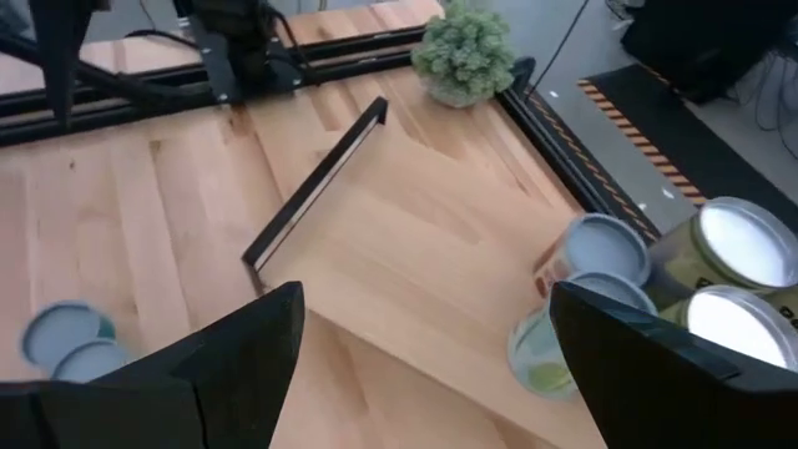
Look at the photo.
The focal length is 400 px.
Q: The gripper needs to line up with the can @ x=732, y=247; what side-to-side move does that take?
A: 20.9 cm right.
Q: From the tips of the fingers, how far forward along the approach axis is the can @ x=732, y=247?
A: Estimated 14.4 cm.
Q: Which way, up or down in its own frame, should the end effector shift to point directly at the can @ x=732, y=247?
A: Move down.
